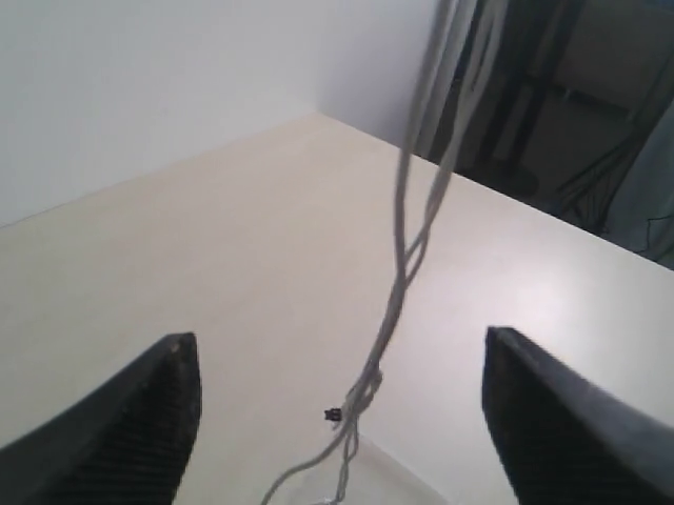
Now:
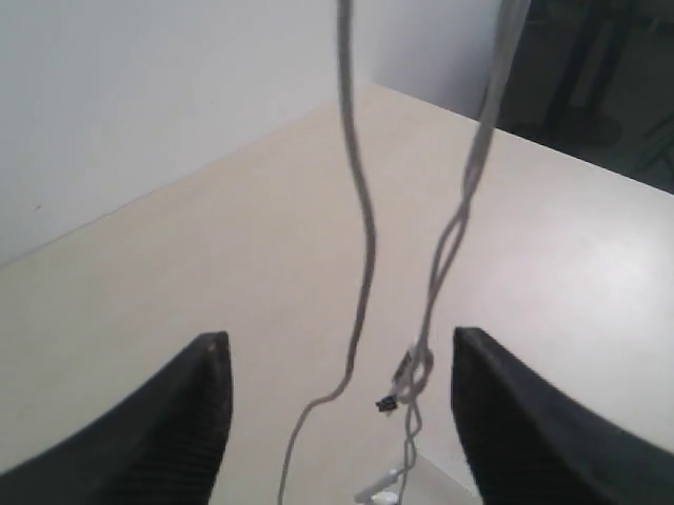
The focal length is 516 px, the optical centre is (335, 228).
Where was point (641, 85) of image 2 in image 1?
[556, 145]
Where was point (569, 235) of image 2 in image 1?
[490, 256]
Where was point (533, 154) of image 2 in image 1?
[461, 186]
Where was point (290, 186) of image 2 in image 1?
[238, 198]
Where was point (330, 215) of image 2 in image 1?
[276, 225]
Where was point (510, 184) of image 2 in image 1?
[440, 210]
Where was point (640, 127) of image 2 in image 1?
[554, 181]
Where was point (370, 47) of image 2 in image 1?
[318, 80]
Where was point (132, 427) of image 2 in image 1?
on the gripper
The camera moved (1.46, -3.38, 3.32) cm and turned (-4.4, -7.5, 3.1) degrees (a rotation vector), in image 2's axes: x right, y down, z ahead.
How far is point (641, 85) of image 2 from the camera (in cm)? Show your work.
In image 1: (556, 145)
Lens distortion: small
With the camera's turn undone = (556, 145) rotated by (4.4, 7.5, -3.1) degrees = (639, 82)
Shift in y = 82 - 85 = -3 px, too small to triangulate
Depth by eye ≈ 251.0 cm
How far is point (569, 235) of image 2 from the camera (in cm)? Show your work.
In image 1: (490, 256)
Lens distortion: small
With the camera's turn undone = (490, 256) rotated by (4.4, 7.5, -3.1) degrees = (567, 206)
Shift in y = 206 - 235 = -29 px
Pixels from centre = 206 - 228 = -22 px
Depth = (focal length × move down - pixels from centre × move ahead) / shift = (516 × (-3.38) - (-22) × 3.32) / (-29) = (-1744.08 - (-73.04)) / (-29) = -1671.04 / (-29) = 57.6 cm
